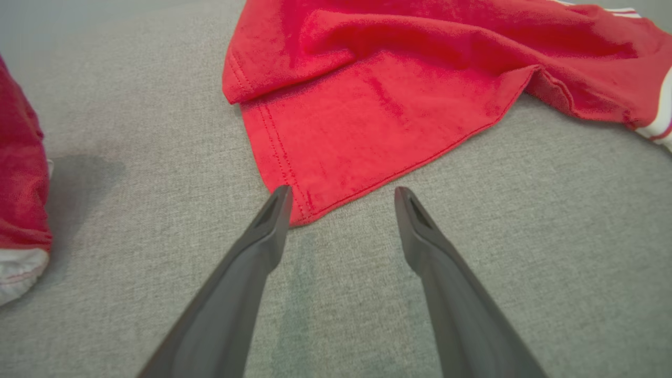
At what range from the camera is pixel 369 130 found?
163mm

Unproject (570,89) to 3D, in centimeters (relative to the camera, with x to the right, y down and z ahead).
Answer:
(15.4, -6.0, 16.1)

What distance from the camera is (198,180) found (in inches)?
5.95

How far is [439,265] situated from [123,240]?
156 millimetres

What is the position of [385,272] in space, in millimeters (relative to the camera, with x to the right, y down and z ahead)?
(25, 45, 125)

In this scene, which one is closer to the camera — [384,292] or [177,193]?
[384,292]

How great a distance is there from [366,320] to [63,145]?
232 mm

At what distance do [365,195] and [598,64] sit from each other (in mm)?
216

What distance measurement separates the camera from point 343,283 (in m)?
0.123

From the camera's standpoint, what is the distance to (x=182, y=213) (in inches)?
5.55

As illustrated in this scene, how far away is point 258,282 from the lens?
2.91 inches

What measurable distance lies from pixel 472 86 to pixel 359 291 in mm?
160

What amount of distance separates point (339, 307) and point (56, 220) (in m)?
0.169

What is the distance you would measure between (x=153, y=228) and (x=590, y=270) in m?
0.231

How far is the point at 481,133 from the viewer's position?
0.163 m

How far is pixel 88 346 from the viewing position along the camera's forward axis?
0.364ft

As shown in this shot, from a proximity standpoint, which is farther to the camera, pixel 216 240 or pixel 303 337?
pixel 216 240

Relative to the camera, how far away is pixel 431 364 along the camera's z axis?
11.0 centimetres

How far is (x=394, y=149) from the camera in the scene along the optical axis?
0.155 meters

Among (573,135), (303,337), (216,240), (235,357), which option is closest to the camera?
(235,357)

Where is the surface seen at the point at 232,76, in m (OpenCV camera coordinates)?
(-0.066, -0.067, 0.164)

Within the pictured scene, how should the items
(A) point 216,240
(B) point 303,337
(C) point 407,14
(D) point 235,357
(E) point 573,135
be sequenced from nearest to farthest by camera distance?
1. (D) point 235,357
2. (B) point 303,337
3. (A) point 216,240
4. (E) point 573,135
5. (C) point 407,14

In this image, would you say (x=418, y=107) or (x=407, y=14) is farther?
(x=407, y=14)
